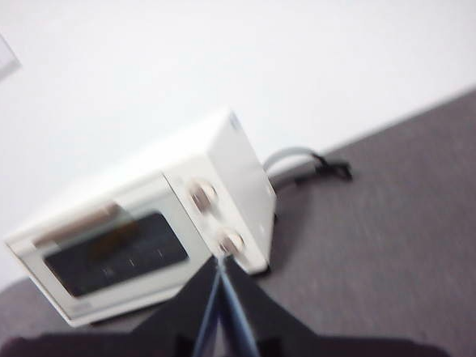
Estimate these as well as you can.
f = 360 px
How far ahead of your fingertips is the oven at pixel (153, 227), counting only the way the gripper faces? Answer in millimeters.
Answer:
339 millimeters
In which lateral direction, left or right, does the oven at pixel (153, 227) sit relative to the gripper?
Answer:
left
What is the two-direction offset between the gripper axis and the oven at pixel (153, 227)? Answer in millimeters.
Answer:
95 millimeters to the left; 151 millimeters down
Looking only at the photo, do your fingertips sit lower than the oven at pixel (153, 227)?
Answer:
yes
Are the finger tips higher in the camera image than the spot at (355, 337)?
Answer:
yes
